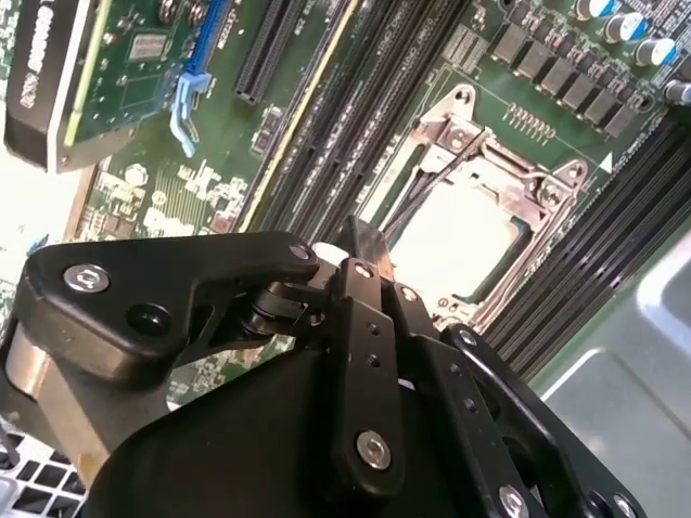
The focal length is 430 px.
The spot at pixel <482, 192> — depth? Answer: ~0.164 m
Along the viewing direction, how far away is the metal-framed socket at <493, 162>? Answer: ~0.161 m
So which is further, the spot at pixel <305, 337> or the spot at pixel <30, 172>? Answer: The spot at pixel <30, 172>
For this photo, is the spot at pixel <137, 172> or the spot at pixel <220, 294> closer to the camera? Answer: The spot at pixel <220, 294>
what depth is the spot at pixel <338, 70> at Answer: ~0.147 m
Compute the depth of the spot at pixel <168, 143> in camera coordinates. Answer: ~0.156 m
how far is the spot at pixel <305, 337> from the metal-framed socket at <493, 162> in real life Answer: ~0.102 m
